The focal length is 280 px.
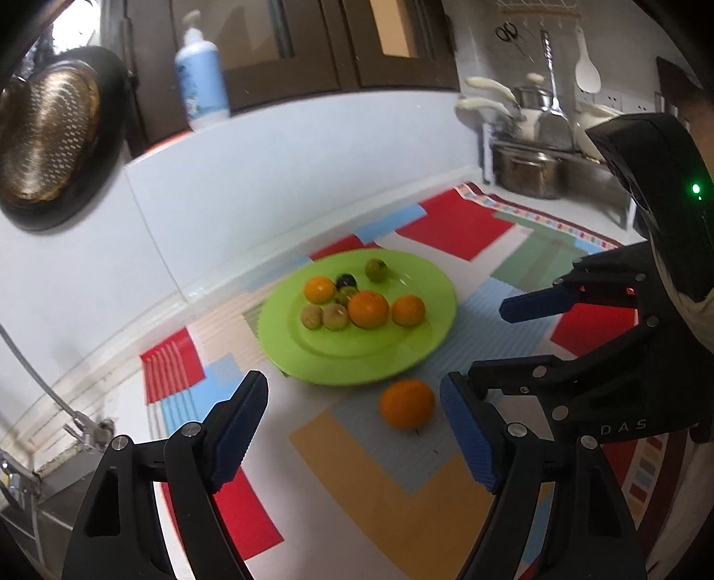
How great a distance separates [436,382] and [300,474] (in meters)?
0.135

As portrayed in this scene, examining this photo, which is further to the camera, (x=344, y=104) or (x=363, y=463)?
(x=344, y=104)

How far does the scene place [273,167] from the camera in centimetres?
32.7

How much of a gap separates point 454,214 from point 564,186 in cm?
35.1

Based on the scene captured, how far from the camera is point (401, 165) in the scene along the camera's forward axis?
18.06 inches

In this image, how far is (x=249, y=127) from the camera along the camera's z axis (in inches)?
11.06

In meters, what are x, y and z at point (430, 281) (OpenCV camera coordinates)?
(0.089, -0.024, 0.306)

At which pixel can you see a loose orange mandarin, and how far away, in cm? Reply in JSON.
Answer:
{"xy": [406, 403], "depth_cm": 17.7}

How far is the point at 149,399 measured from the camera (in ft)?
0.770

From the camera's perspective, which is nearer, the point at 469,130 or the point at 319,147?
the point at 319,147

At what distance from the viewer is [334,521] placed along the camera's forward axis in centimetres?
14.4

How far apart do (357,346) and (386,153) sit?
0.348 meters

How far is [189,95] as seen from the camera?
8.65 inches

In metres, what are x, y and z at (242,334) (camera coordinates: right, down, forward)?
(-0.136, 0.039, 0.316)

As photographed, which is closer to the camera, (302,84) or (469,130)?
(302,84)

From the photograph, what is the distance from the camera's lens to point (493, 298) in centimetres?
28.6

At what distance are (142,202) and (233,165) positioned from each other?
0.126m

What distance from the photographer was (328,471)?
0.576 ft
